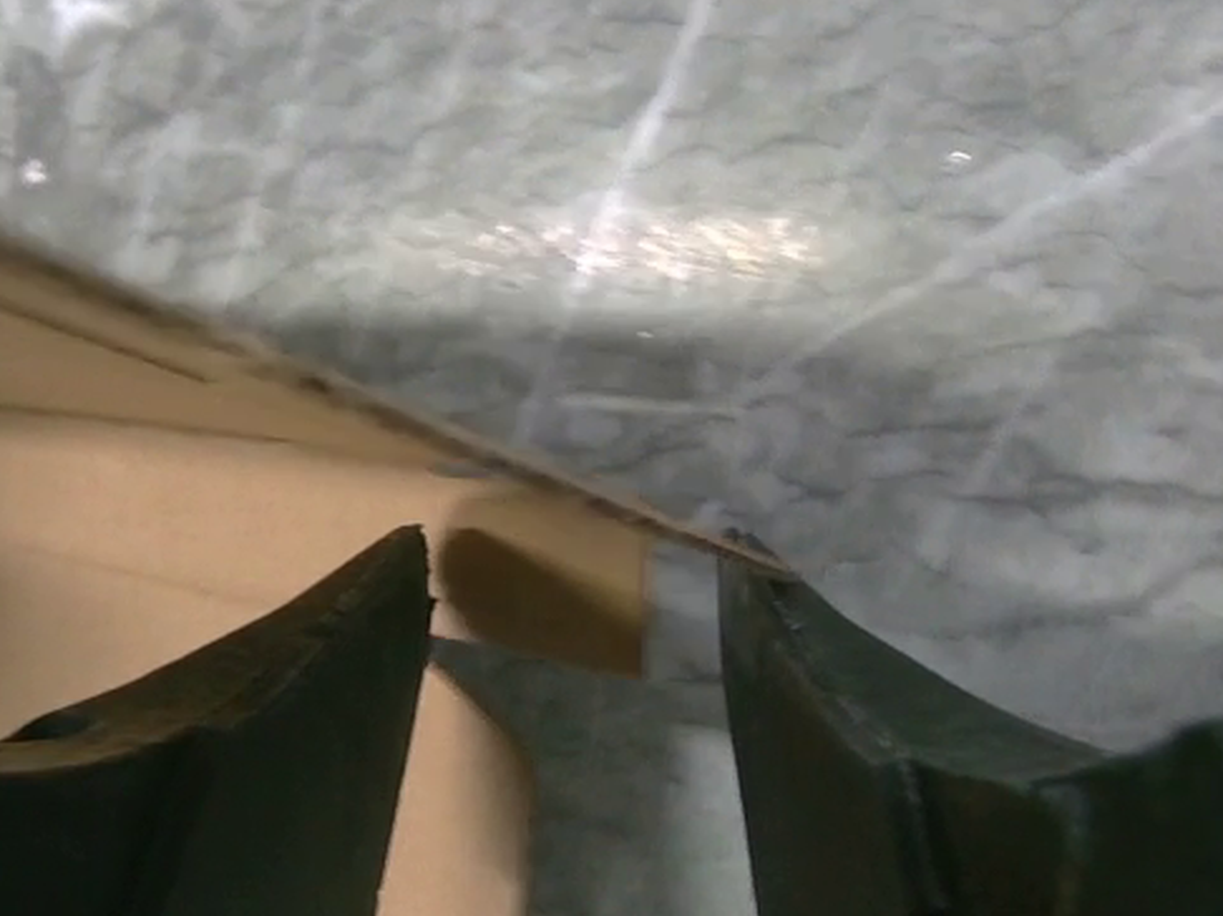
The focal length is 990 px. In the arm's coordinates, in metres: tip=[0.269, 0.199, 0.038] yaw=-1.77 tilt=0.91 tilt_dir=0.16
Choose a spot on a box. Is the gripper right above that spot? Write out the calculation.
Box: at (51, 481)
Where the gripper would land: (638, 533)
Gap right in the image ≈ -0.137 m
Gap up in the image ≈ 0.004 m
Image right, in the arm's axes = (cos(yaw), sin(yaw)) = (cos(-1.77), sin(-1.77)) = (-0.198, -0.980)
Image up, in the arm's axes = (-sin(yaw), cos(yaw)) = (0.980, -0.198)
Move = gap right · image right + gap up · image up = -0.137 · (-0.198, -0.980) + 0.004 · (0.980, -0.198) = (0.031, 0.133) m
Target = tip + move = (0.269, 0.199) + (0.031, 0.133) = (0.300, 0.332) m
Distance to move = √(0.031² + 0.133²) = 0.137 m
Lined up (within 0.02 m)? 0.137 ≥ 0.02, so no
